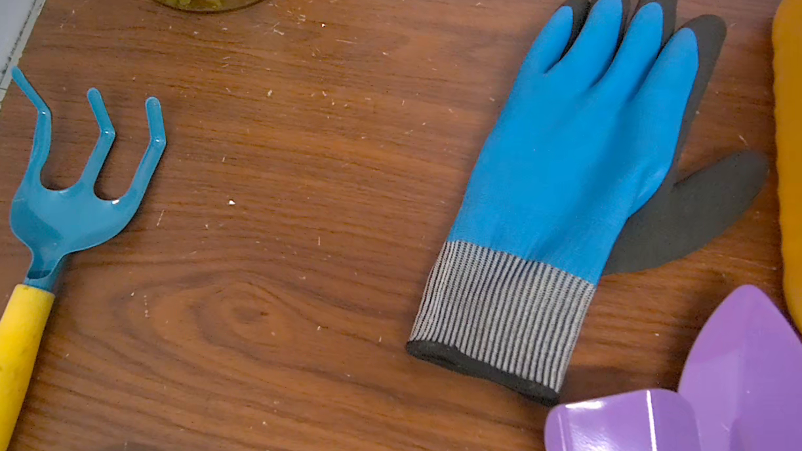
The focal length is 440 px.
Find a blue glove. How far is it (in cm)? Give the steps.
Pixel: (576, 161)
Endpoints: (485, 142), (634, 212)
Apparent span = sqrt((634 - 485)^2 + (212 - 142)^2) = 165 px
Actual span: about 8.4 cm
Depth = focal length * actual span / apparent span = 440 * 8.4 / 165 = 22.4 cm
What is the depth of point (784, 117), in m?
0.233
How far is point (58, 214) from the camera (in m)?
0.255
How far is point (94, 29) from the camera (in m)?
0.296
